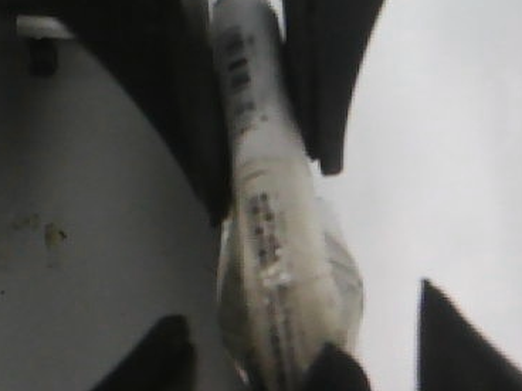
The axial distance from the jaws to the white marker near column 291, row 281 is 6mm.
